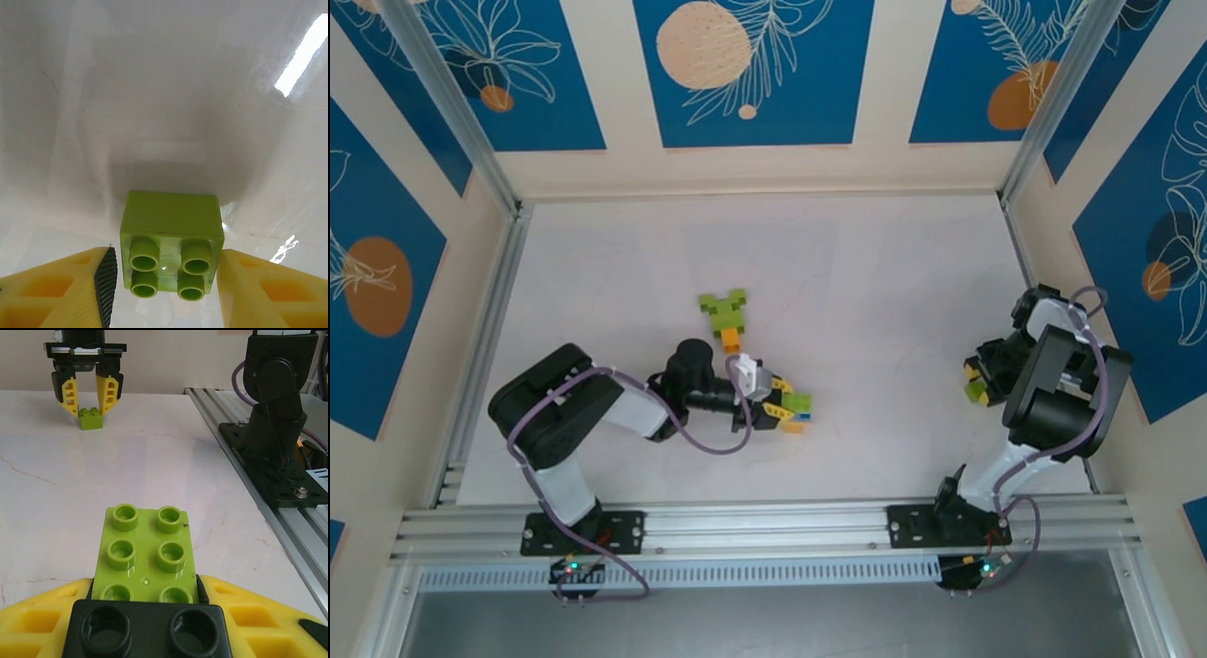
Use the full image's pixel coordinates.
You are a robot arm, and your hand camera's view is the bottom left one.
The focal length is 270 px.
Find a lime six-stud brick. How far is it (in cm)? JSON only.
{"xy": [144, 548], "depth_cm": 9.1}
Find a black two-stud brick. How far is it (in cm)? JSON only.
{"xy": [144, 630], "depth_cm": 5.8}
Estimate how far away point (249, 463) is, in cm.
33.5
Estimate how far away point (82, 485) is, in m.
0.294
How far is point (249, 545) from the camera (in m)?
0.238
